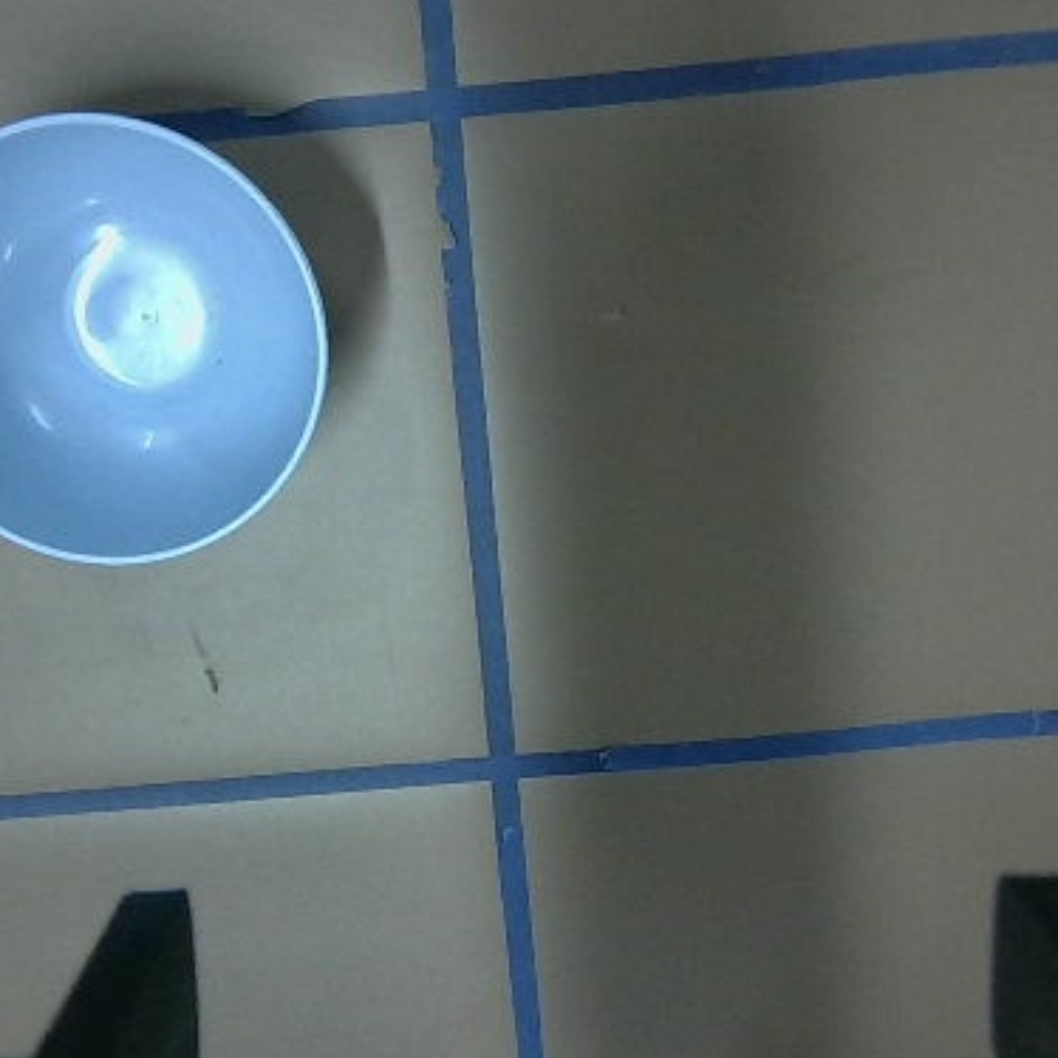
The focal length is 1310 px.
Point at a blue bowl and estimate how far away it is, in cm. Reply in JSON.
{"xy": [100, 315], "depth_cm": 43.8}
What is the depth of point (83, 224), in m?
0.424
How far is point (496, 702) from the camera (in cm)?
47.9
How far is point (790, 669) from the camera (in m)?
0.474
